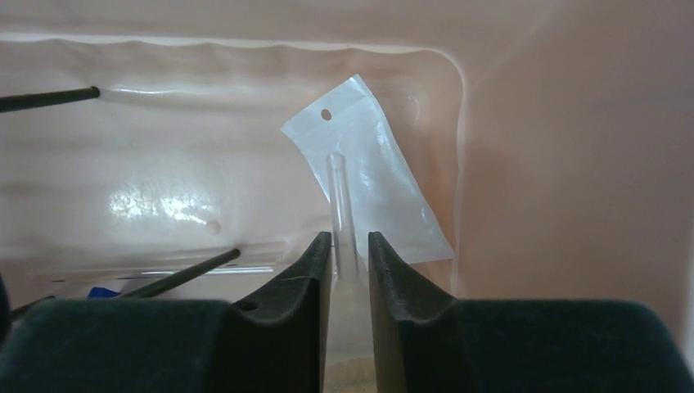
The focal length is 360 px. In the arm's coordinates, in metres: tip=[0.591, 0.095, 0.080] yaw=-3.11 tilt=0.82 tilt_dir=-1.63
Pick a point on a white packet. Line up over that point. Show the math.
White packet: pixel (340, 124)
Spot straight below the gripper: (344, 225)
Gap right in the picture: about -0.001 m
Gap up in the picture: about 0.052 m
Picture right, in the arm's axes = (cos(yaw), sin(yaw)) = (cos(-3.11), sin(-3.11)) = (-1.000, -0.032)
Picture up, in the arm's axes = (-sin(yaw), cos(yaw)) = (0.032, -1.000)
Move = gap right * picture right + gap up * picture up = -0.001 * (-1.000, -0.032) + 0.052 * (0.032, -1.000) = (0.003, -0.052) m
Target = tip + move = (0.591, 0.095) + (0.003, -0.052) = (0.594, 0.043) m
Distance to move = sqrt(0.003^2 + (-0.052)^2) = 0.052 m
Lined up already (within 0.02 m)? 0.052 >= 0.02, so no
